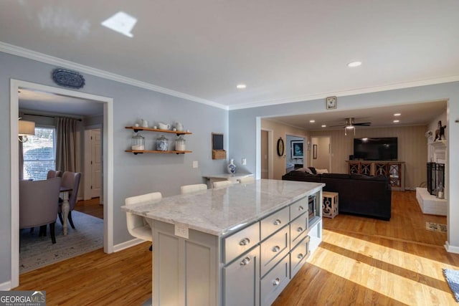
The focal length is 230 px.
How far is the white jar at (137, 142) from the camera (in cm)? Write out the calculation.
Edges: (137, 133), (137, 150)
Real size ≈ 24.4 cm
Apparent size = 150 - 133 = 17 px
Distance from the camera = focal length × real size / apparent size = 230 × 24.4 / 17 = 330.1 cm
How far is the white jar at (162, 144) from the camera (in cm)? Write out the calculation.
Edges: (162, 135), (162, 151)
Real size ≈ 24.7 cm
Apparent size = 151 - 135 = 16 px
Distance from the camera = focal length × real size / apparent size = 230 × 24.7 / 16 = 355.1 cm
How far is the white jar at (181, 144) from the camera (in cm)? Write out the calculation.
Edges: (180, 135), (180, 151)
Real size ≈ 25.1 cm
Apparent size = 151 - 135 = 16 px
Distance from the camera = focal length × real size / apparent size = 230 × 25.1 / 16 = 360.8 cm
